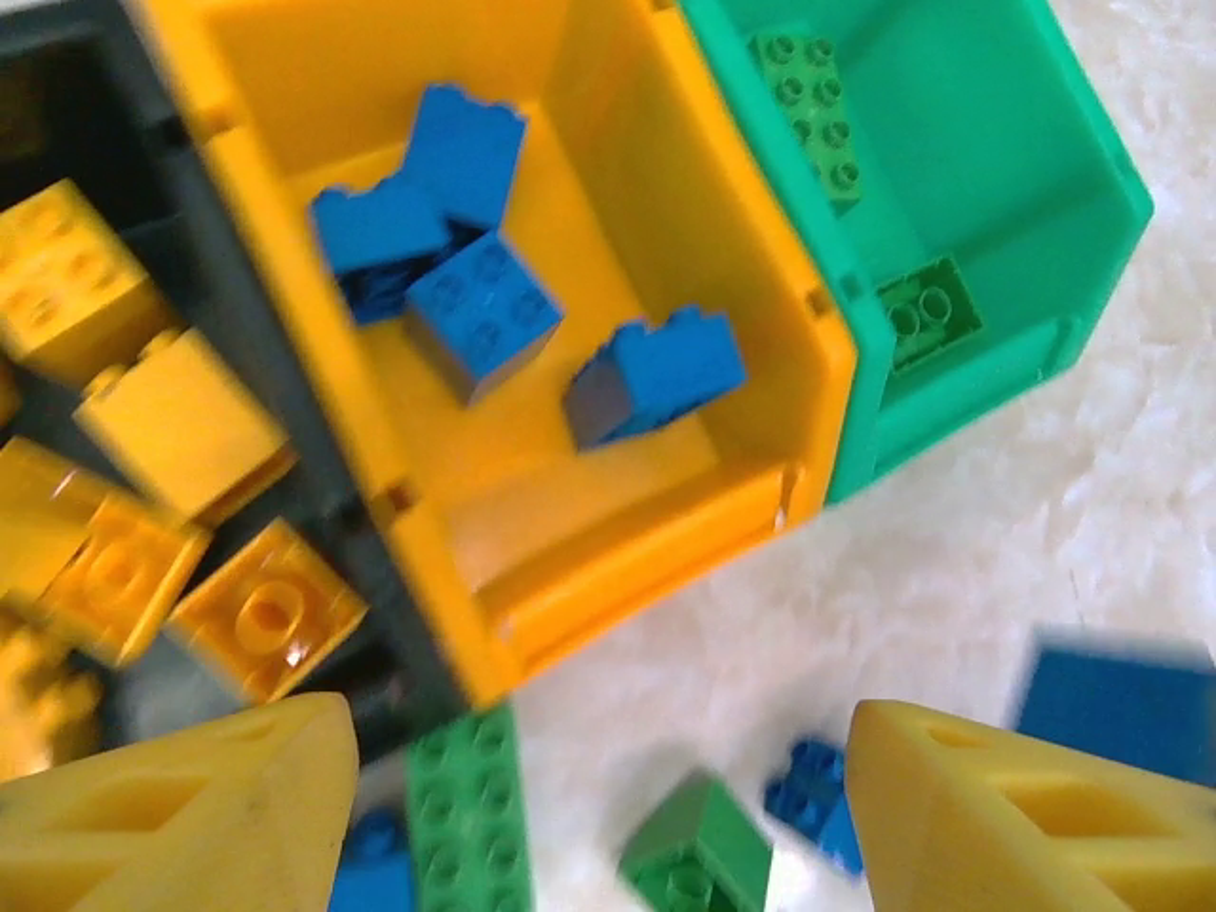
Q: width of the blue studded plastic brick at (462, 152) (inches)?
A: 1.2
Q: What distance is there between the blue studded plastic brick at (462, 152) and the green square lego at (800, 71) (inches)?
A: 5.3
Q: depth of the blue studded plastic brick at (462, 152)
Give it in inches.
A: 8.5
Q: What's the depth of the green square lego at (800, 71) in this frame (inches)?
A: 10.5
